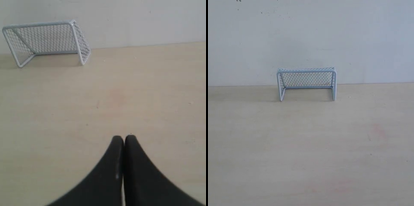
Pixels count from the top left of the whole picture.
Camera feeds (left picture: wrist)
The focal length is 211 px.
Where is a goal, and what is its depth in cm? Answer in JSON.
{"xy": [47, 41], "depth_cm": 62.6}
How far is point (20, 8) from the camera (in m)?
0.62
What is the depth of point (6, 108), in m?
0.46
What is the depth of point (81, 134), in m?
0.36
